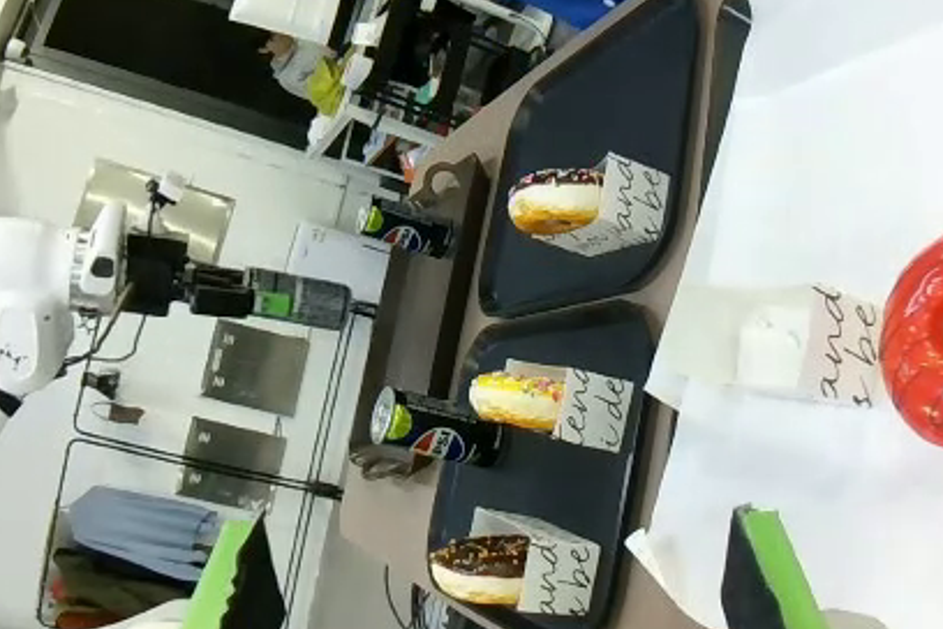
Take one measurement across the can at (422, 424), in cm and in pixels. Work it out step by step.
True size ≈ 11.5 cm
Edge pixels: (372, 412), (495, 443)
Apparent size = √((495 − 372)² + (443 − 412)²) = 127 px
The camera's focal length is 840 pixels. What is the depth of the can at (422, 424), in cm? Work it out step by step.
Depth = focal length × true size ÷ apparent size = 840 × 11.5 ÷ 127 = 76.1 cm
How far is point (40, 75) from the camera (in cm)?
322.7
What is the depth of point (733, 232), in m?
0.492
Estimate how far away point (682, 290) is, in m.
0.488
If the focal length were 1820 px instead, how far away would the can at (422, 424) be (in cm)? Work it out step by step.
Depth = focal length × true size ÷ apparent size = 1820 × 11.5 ÷ 127 = 164.8 cm
